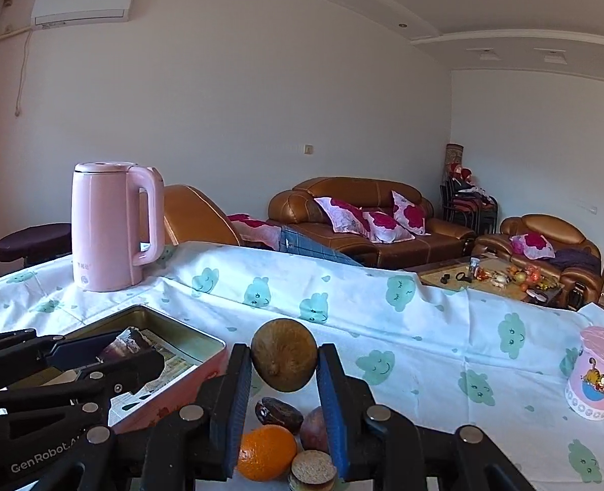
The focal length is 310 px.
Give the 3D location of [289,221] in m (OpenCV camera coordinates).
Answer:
(-0.098, -0.193, 2.498)

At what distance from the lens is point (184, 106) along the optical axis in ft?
6.959

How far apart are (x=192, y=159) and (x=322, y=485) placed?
95.33 inches

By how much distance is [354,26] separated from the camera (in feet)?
9.200

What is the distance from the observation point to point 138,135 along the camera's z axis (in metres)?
1.979

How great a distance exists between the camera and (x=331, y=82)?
2812 mm

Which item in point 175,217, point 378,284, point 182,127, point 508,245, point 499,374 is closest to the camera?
point 499,374

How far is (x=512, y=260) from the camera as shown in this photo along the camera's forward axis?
2476mm

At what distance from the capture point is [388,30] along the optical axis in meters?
3.062

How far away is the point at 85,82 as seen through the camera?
1631 mm

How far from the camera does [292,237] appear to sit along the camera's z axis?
5.011 ft

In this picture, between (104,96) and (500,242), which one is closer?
(104,96)

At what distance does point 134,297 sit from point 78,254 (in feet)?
0.466

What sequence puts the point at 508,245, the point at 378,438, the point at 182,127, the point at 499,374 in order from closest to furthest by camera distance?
the point at 378,438 → the point at 499,374 → the point at 182,127 → the point at 508,245

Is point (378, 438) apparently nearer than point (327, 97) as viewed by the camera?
Yes

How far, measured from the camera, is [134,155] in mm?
1998

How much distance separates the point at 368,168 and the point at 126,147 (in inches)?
94.73

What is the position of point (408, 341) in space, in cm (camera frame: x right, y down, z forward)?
(14.1, 12.3, 38.0)

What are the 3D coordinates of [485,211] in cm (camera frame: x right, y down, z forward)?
(228.9, -46.1, 339.7)

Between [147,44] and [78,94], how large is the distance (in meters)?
0.649

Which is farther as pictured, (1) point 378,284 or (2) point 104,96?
(2) point 104,96

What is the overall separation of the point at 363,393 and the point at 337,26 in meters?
3.550

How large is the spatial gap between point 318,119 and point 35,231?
256.9 centimetres
